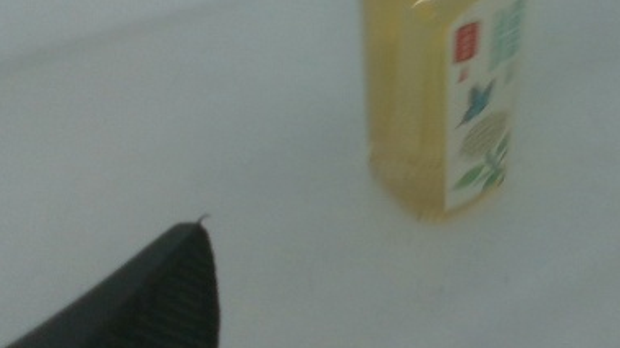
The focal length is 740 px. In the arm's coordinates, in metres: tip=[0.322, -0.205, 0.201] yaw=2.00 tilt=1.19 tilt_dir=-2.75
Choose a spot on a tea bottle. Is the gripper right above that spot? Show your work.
Tea bottle: pixel (449, 48)
Where the gripper would land: below the picture
Error right in the picture ≈ 0.015 m
Error up in the picture ≈ 0.151 m
Picture right, in the arm's axes = (cos(yaw), sin(yaw)) = (cos(2.00), sin(2.00)) = (-0.416, 0.909)
Picture up, in the arm's axes = (-sin(yaw), cos(yaw)) = (-0.909, -0.416)
Move = error right · picture right + error up · picture up = 0.015 · (-0.416, 0.909) + 0.151 · (-0.909, -0.416) = (-0.143, -0.049) m
New position = tip + move = (0.322, -0.205) + (-0.143, -0.049) = (0.179, -0.254) m
Length of the move = √((-0.143)² + (-0.049)²) = 0.151 m
Lined up (within 0.02 m)? 0.151 ≥ 0.02, so no
